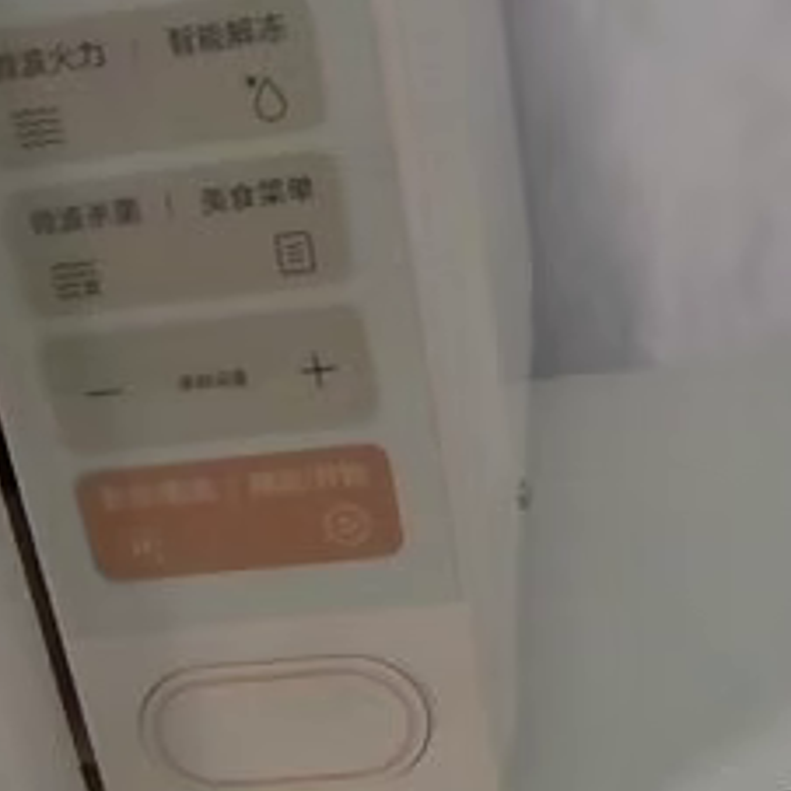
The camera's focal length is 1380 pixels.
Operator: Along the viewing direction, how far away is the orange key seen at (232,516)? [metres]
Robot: Somewhere near 0.250 metres.
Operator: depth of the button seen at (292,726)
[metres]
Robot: It's roughly 0.267 metres from the lens.
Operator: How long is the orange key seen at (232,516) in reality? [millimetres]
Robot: Maybe 58 millimetres.
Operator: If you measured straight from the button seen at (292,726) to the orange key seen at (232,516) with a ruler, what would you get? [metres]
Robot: Around 0.046 metres, point to point.
